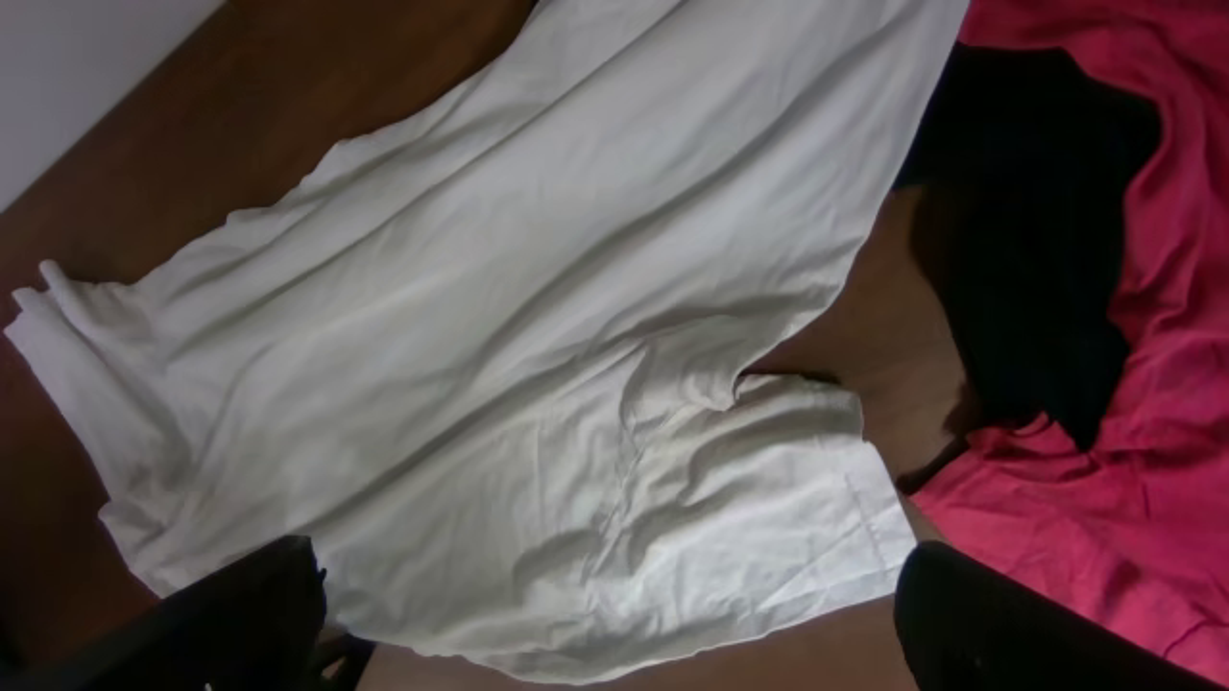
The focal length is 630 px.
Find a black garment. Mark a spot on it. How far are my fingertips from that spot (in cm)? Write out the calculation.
Where the fingertips would meet: pixel (607, 572), depth ≈ 9.5 cm
Black garment: pixel (1039, 137), depth ≈ 28.6 cm
Forward = object depth - fingertip depth = 28.6 - 9.5 = 19.1 cm
Right of the fingertips ≈ 20.0 cm
Down from the fingertips ≈ -13.0 cm
Total distance = √(forward² + right² + down²) = √(19.1² + 20.0² + (-13.0)²) = 30.6 cm
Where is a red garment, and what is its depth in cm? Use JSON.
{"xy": [1099, 524], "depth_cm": 30.6}
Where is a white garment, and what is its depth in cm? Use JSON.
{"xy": [411, 375], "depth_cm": 41.6}
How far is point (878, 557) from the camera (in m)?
0.361
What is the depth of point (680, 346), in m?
0.373
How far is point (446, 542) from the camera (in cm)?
42.8
